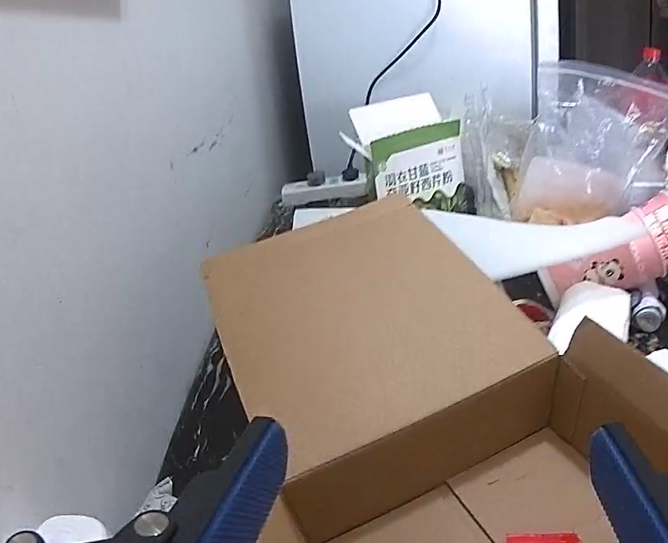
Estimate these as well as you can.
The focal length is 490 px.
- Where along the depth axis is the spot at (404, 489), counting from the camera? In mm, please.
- ~336 millimeters
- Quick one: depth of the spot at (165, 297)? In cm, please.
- ~51.9 centimeters
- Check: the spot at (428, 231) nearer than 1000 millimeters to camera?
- yep
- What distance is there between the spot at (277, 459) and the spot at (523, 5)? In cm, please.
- ~92.8 centimeters
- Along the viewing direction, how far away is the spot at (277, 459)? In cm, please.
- ~11.1 centimeters
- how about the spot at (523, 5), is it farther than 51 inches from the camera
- nope
